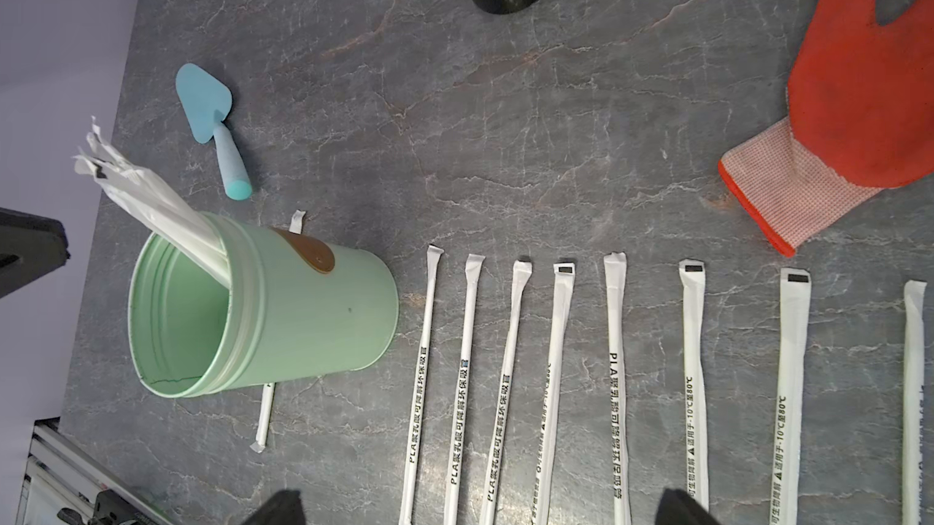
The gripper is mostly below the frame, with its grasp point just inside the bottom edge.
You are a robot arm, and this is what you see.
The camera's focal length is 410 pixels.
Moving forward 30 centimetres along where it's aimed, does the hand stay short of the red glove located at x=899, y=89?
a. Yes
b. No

b

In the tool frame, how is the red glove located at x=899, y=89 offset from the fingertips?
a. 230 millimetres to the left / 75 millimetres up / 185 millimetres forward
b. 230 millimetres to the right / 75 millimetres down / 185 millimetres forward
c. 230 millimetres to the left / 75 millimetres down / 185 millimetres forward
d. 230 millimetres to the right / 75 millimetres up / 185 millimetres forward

d

